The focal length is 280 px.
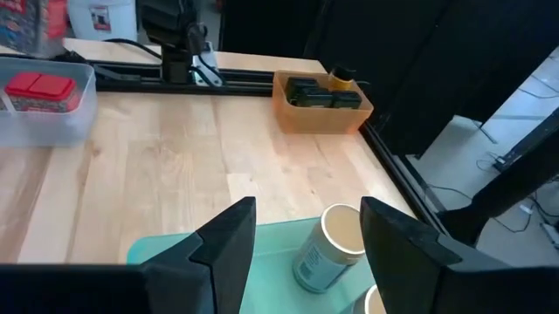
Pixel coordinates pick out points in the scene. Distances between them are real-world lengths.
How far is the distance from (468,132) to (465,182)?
0.760 meters

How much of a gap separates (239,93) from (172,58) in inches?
5.69

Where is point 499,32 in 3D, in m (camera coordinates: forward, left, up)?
(1.316, -1.020, 0.592)

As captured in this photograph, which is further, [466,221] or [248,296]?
[466,221]

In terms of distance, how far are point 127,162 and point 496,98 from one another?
2885 mm

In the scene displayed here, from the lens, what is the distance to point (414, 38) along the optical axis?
1.266 m

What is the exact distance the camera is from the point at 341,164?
0.522m

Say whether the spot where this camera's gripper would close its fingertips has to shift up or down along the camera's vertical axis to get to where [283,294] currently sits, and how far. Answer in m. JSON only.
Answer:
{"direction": "down", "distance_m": 0.143}

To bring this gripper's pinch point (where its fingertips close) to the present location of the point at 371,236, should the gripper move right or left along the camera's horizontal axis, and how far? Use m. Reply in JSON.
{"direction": "right", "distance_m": 0.019}

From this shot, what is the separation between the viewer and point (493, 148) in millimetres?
2378

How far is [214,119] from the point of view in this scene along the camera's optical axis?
523mm

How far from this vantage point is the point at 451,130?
2.437 metres

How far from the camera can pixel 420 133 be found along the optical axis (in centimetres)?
177.7

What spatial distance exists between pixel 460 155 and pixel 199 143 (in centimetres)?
229.0

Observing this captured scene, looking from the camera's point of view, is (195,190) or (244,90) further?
(244,90)

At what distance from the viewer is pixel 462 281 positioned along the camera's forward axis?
5.4 centimetres

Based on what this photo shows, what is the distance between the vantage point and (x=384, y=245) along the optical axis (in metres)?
0.084

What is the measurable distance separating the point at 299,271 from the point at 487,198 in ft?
4.615

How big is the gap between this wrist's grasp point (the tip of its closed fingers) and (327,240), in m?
0.178

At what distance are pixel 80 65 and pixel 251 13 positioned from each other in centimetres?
103.6

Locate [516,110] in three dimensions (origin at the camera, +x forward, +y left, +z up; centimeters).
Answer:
(308.5, -258.2, 53.2)

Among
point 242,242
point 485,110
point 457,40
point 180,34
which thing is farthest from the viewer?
point 485,110

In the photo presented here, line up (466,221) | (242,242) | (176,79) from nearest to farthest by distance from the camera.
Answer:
(242,242) < (176,79) < (466,221)

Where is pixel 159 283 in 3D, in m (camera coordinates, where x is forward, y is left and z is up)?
(0.039, 0.017, -0.017)

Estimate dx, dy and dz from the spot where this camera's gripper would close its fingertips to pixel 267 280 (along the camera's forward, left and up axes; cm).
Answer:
(23.4, 2.8, -12.9)

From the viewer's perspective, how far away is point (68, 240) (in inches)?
12.62
